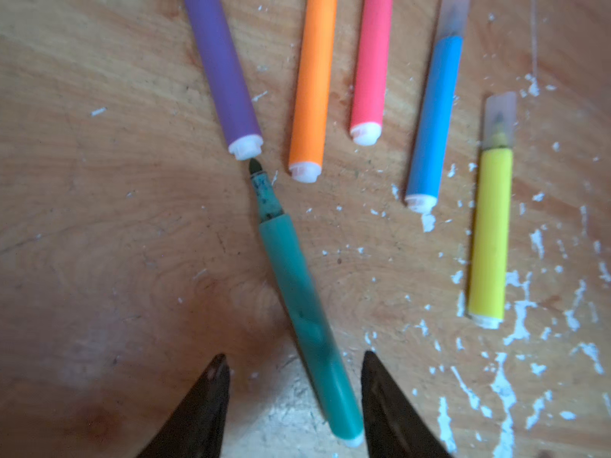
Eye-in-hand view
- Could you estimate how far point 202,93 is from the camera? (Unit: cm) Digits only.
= 11.1
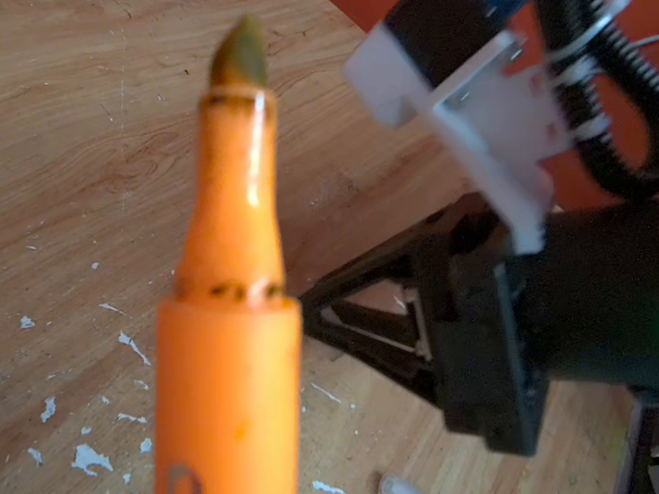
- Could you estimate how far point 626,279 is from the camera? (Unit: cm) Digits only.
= 17.0
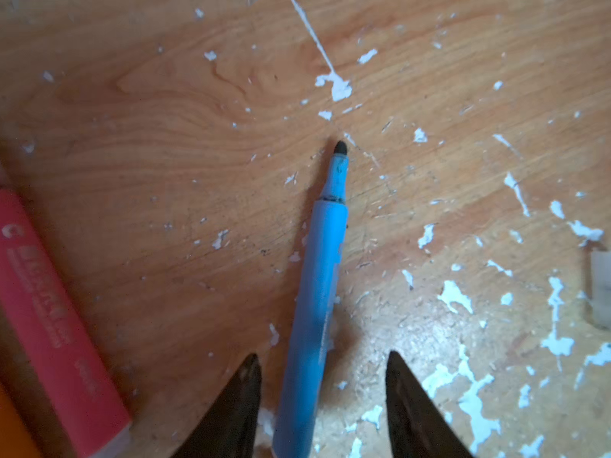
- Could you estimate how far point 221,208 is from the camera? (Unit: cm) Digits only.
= 11.2
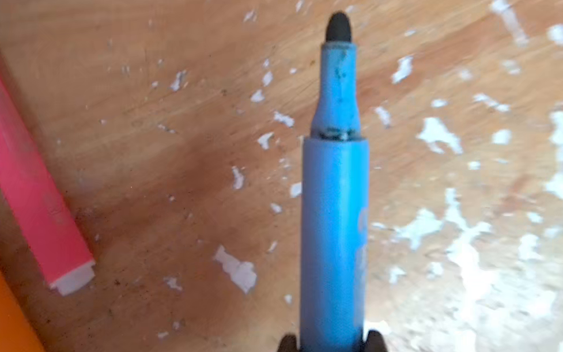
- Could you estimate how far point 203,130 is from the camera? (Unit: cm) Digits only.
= 16.1
